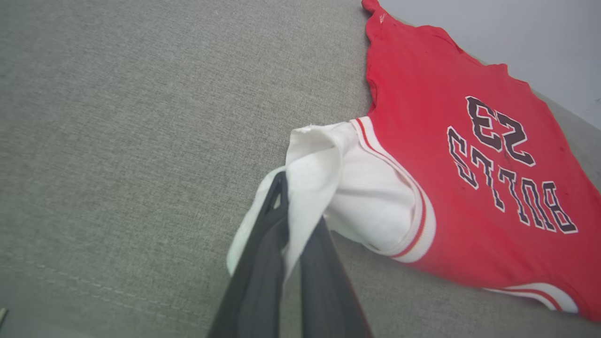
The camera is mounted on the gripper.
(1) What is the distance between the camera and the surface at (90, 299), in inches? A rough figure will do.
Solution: About 5 inches.
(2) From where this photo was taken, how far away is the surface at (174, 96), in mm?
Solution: I'd say 172 millimetres.
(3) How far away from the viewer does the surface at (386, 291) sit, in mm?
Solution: Somewhere near 155 millimetres.
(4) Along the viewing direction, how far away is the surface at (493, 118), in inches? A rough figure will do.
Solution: The surface at (493, 118) sits about 11 inches away.
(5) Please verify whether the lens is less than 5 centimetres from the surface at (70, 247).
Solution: no
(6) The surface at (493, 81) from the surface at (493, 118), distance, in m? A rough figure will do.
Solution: I'd say 0.09 metres.
